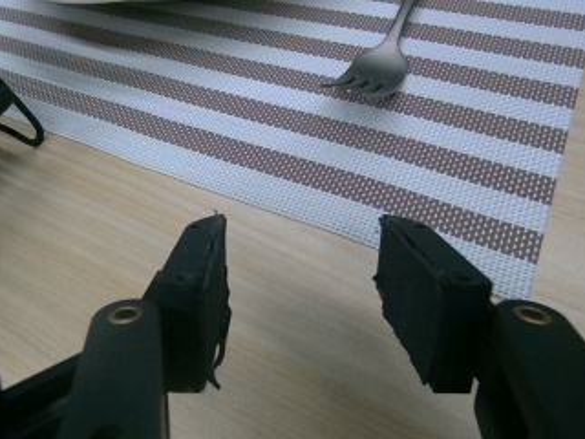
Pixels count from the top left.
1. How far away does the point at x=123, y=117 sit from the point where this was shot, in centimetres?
I'd estimate 17.6 centimetres.
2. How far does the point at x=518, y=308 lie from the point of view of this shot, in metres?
Depth: 0.070 metres.
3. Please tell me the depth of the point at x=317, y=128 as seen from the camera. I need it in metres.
About 0.161 metres from the camera.
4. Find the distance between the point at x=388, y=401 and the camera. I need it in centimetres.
About 11.2 centimetres.
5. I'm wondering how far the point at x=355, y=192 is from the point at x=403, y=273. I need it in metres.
It comes to 0.062 metres.
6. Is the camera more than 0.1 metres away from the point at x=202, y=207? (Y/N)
Y
